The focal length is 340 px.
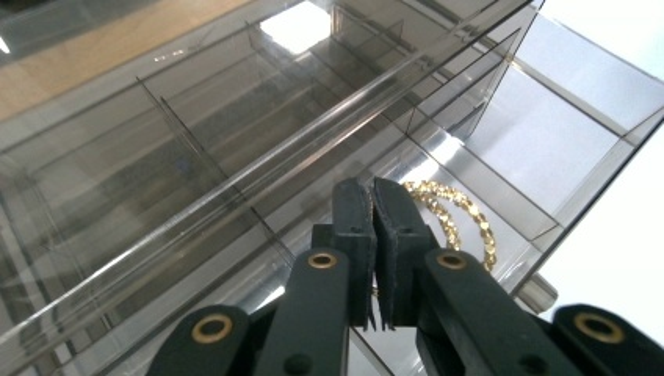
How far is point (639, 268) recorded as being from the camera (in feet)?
0.62

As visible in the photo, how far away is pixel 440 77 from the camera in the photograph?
0.13 m

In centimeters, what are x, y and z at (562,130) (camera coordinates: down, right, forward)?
(-4.0, 16.1, 23.6)

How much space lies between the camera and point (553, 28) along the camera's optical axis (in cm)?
28.9

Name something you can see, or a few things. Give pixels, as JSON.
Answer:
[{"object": "gold bracelet", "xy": [462, 215]}]

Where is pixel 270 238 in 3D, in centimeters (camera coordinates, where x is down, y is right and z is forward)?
(1.9, -2.3, 12.5)

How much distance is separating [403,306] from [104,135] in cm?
24.7

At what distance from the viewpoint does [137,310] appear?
9.7cm

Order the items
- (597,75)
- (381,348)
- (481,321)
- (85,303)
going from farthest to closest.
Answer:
(597,75) → (381,348) → (85,303) → (481,321)

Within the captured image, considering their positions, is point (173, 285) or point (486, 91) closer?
point (173, 285)

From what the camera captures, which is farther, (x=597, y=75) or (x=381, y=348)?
(x=597, y=75)

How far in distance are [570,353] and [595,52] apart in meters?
0.31

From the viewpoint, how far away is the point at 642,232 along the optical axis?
200 millimetres

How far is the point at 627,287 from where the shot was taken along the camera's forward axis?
7.27 inches

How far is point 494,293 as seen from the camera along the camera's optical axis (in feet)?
0.20

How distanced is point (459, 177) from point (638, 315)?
4.54 inches

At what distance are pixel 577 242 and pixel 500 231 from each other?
44mm

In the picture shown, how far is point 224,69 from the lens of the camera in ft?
0.88
